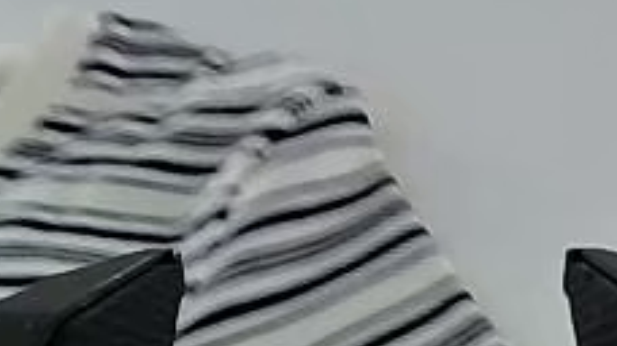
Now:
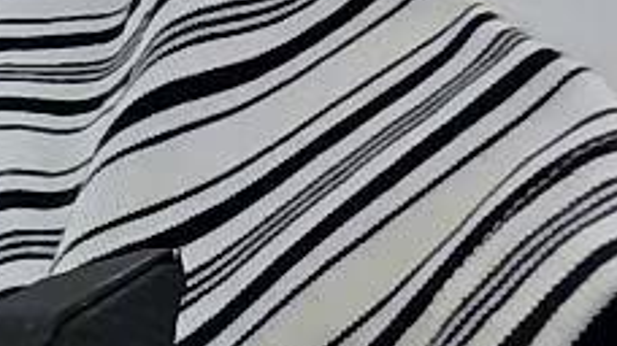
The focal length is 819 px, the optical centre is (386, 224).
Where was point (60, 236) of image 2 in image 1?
out of view
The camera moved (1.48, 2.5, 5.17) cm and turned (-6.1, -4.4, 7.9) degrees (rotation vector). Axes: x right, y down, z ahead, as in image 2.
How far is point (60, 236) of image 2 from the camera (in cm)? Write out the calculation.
In image 1: out of view, so can't triangulate
Estimated depth ~ 13.6 cm
